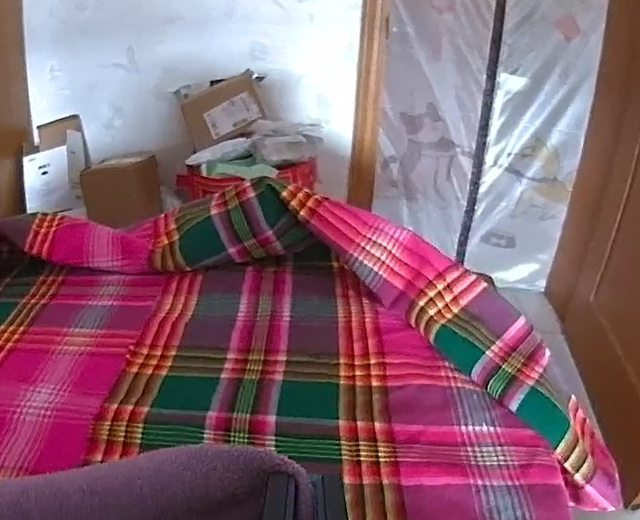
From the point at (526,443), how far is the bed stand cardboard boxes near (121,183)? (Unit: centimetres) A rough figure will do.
111cm

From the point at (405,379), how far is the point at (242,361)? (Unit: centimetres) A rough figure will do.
11cm

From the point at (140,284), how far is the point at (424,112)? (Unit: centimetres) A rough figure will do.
139cm

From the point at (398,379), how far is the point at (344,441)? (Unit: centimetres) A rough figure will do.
7cm

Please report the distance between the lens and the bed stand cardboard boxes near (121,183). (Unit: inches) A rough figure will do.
45in

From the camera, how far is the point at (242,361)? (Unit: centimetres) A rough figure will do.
32cm

